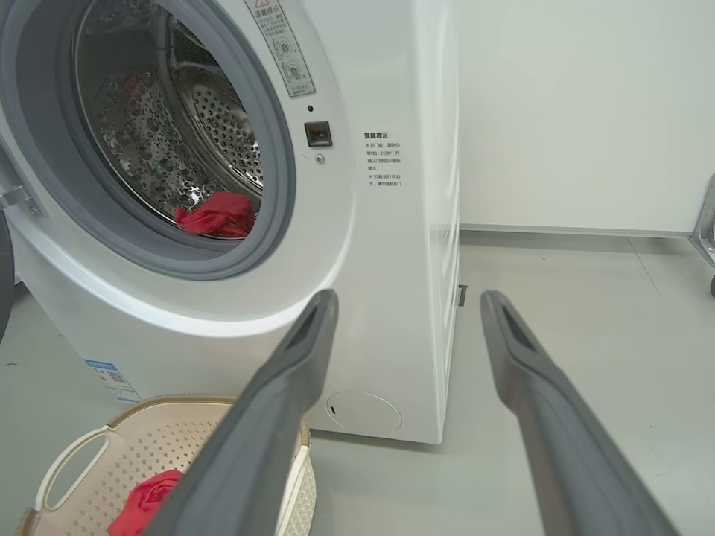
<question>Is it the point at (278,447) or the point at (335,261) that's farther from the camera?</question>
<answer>the point at (335,261)</answer>
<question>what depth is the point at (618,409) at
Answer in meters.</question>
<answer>0.529 m</answer>
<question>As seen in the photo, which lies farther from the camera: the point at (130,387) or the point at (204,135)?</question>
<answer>the point at (204,135)</answer>
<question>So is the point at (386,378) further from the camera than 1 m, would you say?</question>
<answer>no</answer>
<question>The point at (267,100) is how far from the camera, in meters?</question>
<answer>0.322 m</answer>
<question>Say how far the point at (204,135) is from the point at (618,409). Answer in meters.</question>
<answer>0.892 m</answer>
